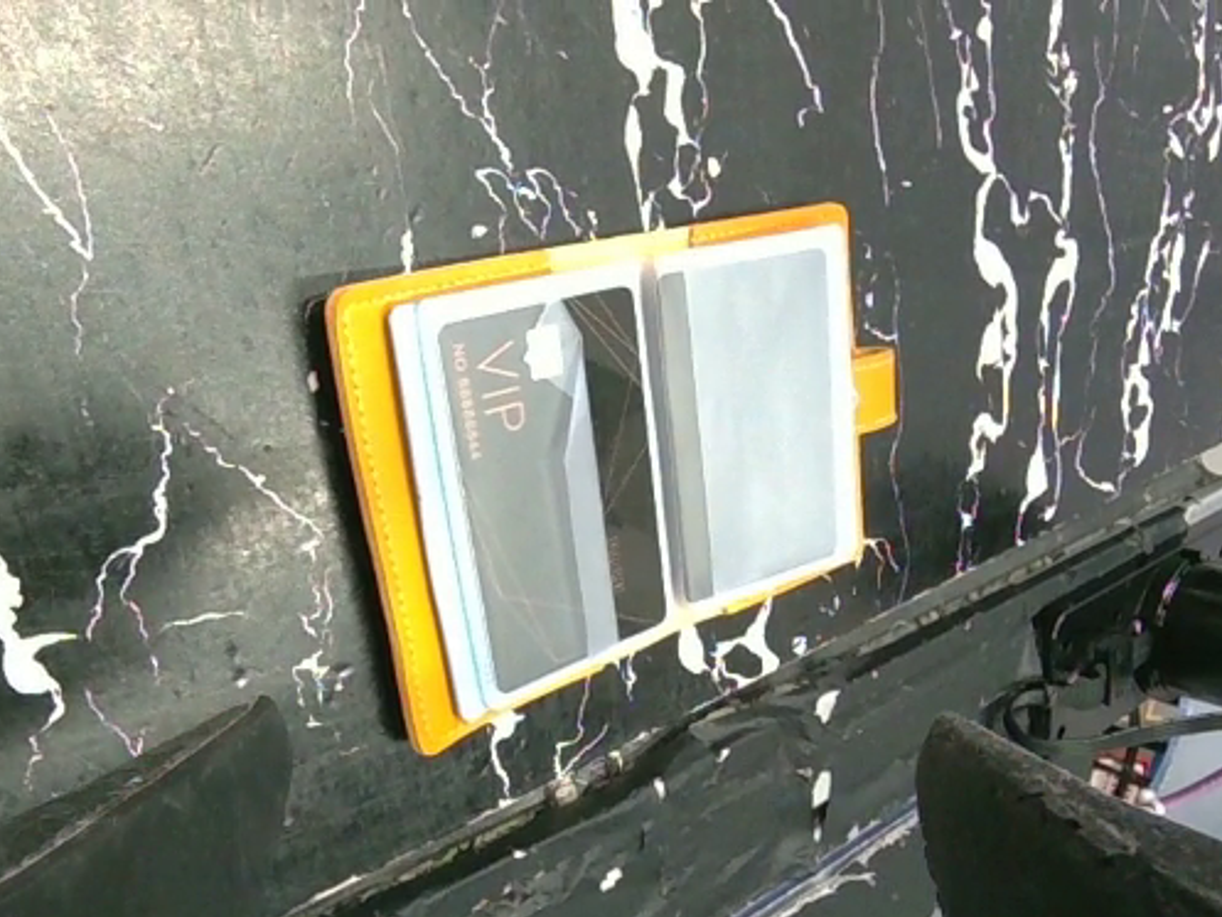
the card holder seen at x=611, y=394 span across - 10 centimetres
